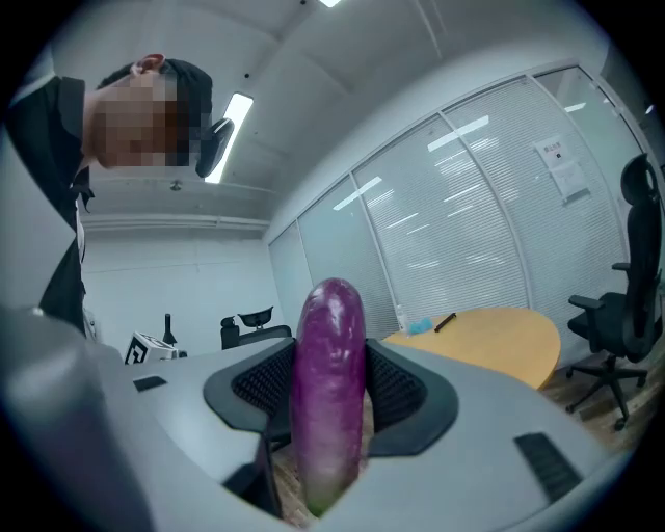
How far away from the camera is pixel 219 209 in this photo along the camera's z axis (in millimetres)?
2507

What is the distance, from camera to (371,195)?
150.6cm

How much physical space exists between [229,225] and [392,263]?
8.582 feet

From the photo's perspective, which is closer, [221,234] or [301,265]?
[301,265]

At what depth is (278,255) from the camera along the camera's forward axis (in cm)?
280.4

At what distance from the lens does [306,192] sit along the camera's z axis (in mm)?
2171

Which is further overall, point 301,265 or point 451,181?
point 301,265

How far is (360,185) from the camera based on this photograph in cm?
158.7

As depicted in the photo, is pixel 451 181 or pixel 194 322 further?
pixel 194 322

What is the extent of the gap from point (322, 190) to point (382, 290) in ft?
4.658

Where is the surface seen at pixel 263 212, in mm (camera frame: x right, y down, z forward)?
(-1448, -1068, 3104)

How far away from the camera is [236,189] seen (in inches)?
99.55

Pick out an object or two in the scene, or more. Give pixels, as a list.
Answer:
- eggplant (330,384)

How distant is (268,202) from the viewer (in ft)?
9.634

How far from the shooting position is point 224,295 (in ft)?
7.878

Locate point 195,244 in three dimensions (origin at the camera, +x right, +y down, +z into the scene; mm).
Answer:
(-2452, -324, 2310)

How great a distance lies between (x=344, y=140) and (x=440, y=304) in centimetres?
206.7

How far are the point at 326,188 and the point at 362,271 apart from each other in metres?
1.122
